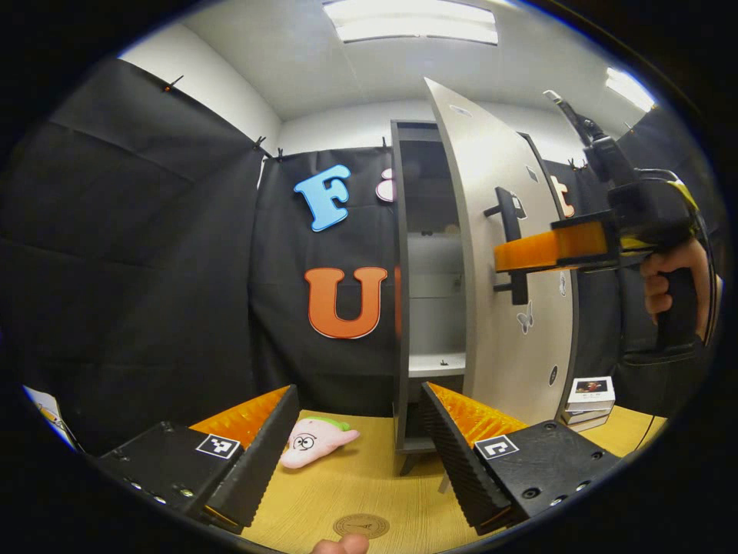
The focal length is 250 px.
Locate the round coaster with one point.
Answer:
[360, 525]

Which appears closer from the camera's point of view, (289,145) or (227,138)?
(227,138)

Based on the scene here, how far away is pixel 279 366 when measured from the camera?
36.02 inches

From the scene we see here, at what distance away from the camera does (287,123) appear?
1779mm

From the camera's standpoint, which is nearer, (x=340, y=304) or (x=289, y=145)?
(x=340, y=304)

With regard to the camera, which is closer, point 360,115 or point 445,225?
point 445,225

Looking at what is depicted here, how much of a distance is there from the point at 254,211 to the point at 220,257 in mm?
336

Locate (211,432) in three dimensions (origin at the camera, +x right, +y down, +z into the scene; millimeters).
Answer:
(-69, 78, 70)

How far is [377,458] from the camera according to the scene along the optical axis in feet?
1.65

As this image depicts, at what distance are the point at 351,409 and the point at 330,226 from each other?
0.85m

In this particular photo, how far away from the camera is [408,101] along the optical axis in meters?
1.61

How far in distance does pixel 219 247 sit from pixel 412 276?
73.5cm

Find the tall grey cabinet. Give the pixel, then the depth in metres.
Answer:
[407,308], 0.437 metres

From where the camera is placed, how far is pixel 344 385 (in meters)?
0.86

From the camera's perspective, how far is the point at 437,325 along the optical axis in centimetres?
67.0

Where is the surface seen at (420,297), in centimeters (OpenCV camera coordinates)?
(14.8, 6.6, 68.6)

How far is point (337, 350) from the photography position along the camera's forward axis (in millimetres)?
881

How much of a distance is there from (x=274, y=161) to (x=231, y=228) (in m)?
0.51

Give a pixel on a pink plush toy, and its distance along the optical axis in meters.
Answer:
(312, 440), 0.470 meters

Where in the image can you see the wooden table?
(338,485)

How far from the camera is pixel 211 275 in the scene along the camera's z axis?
792 mm
